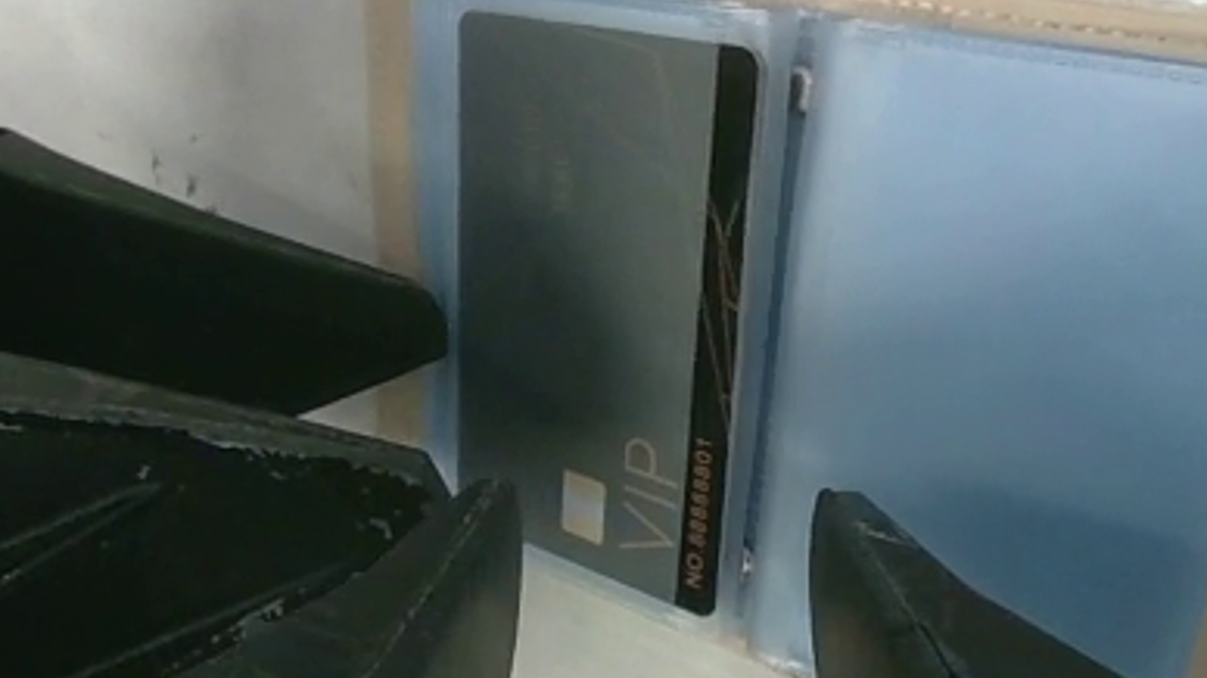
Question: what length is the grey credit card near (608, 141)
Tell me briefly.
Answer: It's about 8.4 centimeters long.

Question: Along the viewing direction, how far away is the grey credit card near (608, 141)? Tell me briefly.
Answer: Looks like 17.8 centimeters.

